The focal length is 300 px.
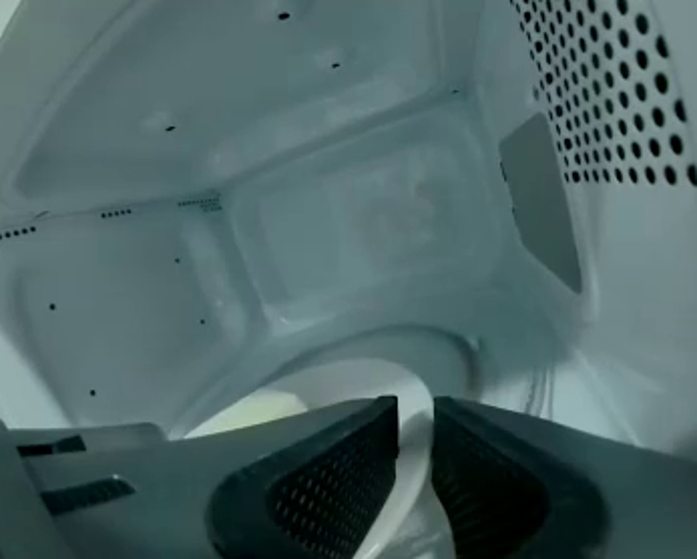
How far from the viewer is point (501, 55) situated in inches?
3.78

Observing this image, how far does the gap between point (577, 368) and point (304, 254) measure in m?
0.27

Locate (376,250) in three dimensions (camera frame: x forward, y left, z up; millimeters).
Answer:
(305, -28, 29)

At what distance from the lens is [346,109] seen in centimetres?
22.5

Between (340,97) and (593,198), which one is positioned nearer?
(593,198)

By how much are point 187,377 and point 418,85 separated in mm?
309

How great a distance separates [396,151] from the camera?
26.5cm

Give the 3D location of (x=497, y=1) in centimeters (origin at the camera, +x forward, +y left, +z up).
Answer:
(7.4, -4.9, 10.0)

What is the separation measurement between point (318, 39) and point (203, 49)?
58mm

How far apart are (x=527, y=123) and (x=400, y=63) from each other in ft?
0.36

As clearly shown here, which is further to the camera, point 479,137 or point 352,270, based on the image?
point 352,270

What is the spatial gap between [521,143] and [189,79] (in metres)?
0.17

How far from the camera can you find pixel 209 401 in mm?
249

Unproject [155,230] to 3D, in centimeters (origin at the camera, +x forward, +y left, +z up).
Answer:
(26.8, 17.9, 4.1)

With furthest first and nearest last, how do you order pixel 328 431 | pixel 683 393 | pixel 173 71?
pixel 173 71 → pixel 328 431 → pixel 683 393

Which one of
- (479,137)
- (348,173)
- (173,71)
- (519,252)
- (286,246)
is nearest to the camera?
(173,71)

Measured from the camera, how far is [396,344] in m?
0.23

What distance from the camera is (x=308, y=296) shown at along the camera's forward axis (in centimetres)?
34.6

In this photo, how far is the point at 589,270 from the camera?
80 mm

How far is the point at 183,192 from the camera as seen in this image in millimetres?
277

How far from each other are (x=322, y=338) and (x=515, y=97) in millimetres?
257

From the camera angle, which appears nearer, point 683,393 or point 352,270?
point 683,393

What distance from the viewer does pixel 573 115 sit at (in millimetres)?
58
